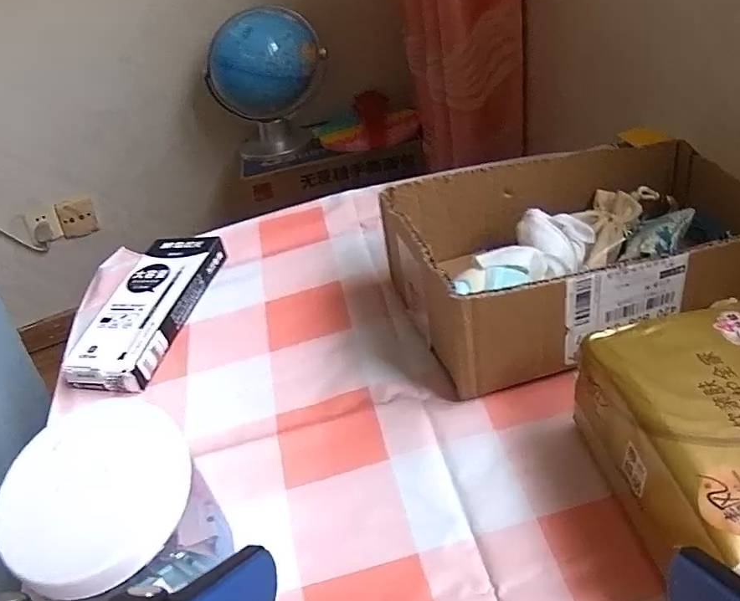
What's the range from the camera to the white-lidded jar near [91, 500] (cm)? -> approximately 23.6 centimetres
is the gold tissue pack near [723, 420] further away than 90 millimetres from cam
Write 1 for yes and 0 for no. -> 1
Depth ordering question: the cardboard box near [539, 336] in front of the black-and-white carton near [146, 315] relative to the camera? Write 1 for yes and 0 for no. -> 1
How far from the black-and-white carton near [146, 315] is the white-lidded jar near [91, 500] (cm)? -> approximately 21.0 centimetres
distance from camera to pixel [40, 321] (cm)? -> approximately 143.7 centimetres
